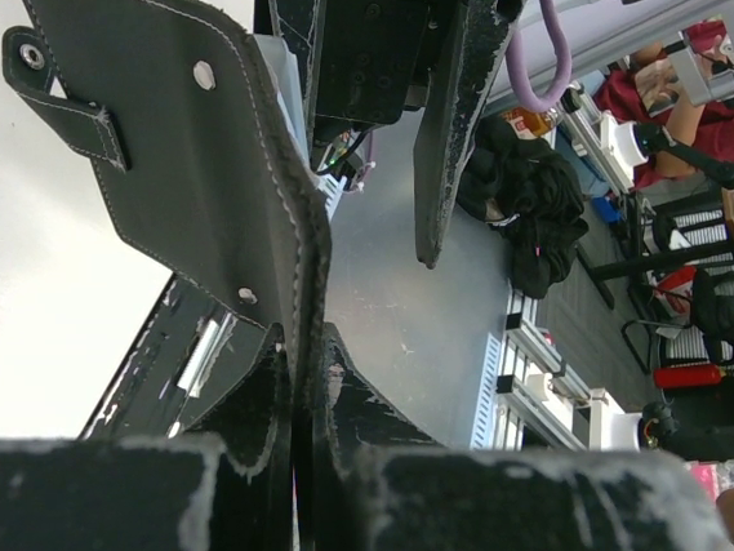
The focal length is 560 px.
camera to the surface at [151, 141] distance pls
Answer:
Around 0.145 metres.
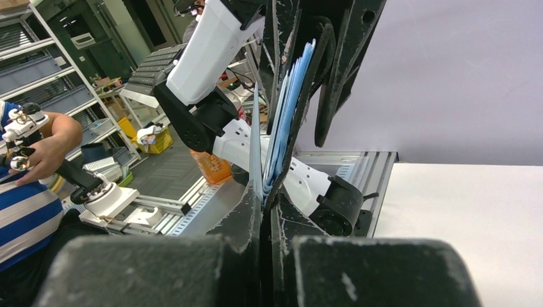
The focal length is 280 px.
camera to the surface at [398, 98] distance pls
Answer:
Around 0.611 metres.
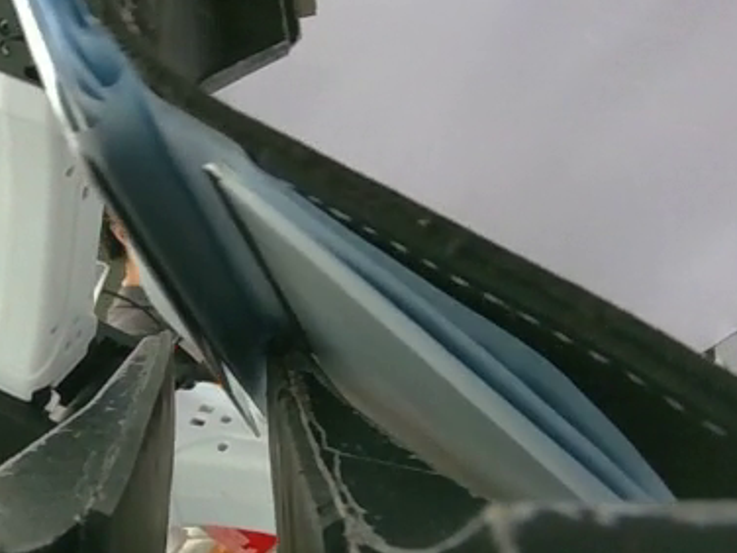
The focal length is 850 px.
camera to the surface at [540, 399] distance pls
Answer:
Around 0.110 metres.
